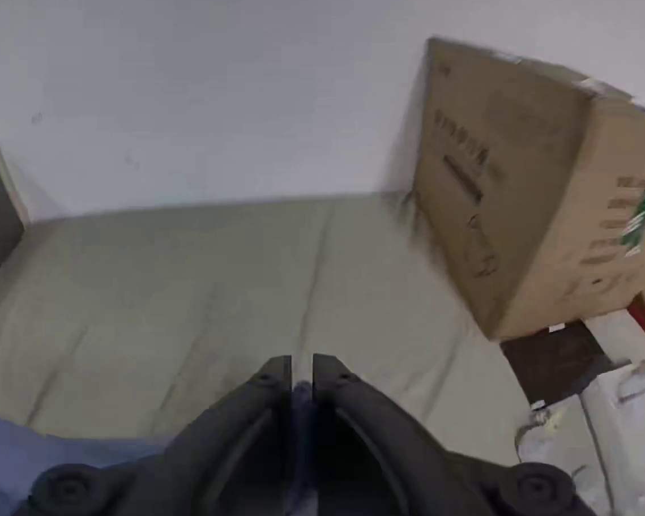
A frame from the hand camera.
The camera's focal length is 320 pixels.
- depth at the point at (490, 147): 55 centimetres
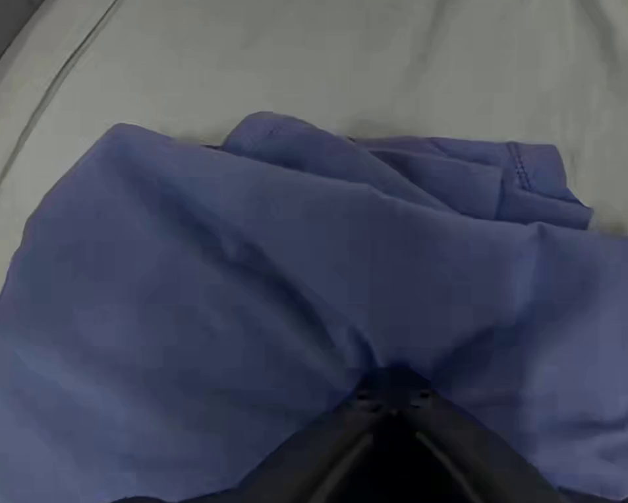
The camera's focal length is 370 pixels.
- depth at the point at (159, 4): 27 centimetres
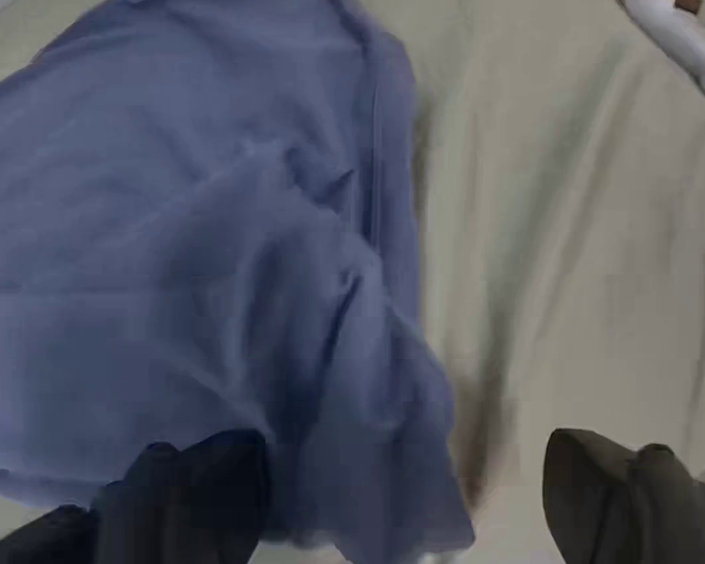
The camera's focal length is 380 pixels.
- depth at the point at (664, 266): 14 centimetres
